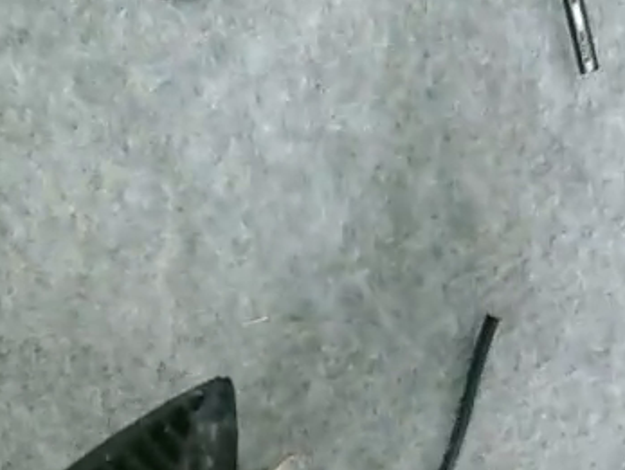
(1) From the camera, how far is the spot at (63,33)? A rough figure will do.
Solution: The depth is 202 millimeters.
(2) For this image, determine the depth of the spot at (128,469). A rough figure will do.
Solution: Around 104 millimeters.
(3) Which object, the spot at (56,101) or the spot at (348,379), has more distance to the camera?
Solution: The spot at (348,379) is the farther one.
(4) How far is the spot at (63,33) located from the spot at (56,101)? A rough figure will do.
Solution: approx 17 millimeters
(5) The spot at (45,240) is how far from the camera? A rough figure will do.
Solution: About 213 millimeters.
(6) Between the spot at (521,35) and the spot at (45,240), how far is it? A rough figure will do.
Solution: About 158 millimeters.
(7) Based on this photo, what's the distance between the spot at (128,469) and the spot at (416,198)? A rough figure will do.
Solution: About 174 millimeters, straight-line.
